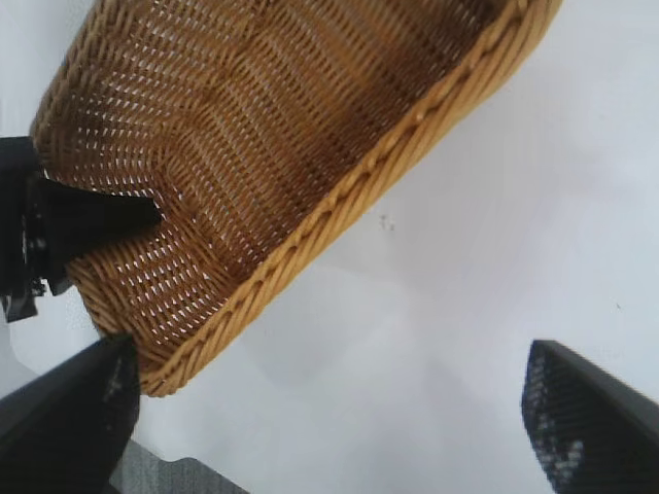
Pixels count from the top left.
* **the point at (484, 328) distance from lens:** 0.282 m
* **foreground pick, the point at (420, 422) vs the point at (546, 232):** the point at (546, 232)
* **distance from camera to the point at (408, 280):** 0.309 m
